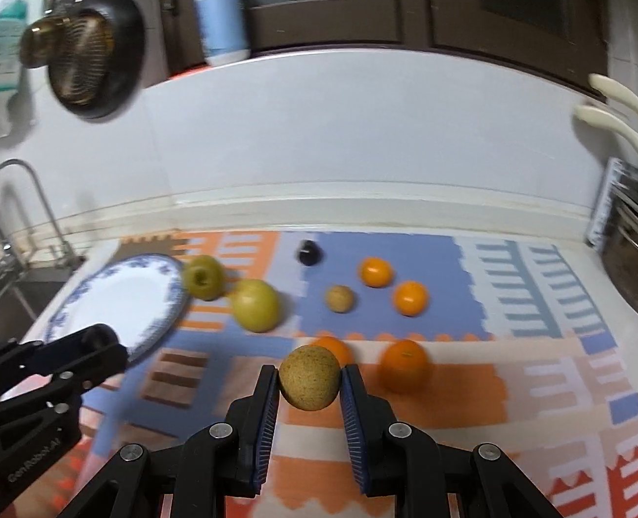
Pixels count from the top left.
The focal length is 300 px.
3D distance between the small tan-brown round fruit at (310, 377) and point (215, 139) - 387 mm
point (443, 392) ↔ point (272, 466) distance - 142 mm
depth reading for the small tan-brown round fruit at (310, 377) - 104 mm
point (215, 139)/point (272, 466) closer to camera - Point (272, 466)
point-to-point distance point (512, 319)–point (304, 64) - 378 mm
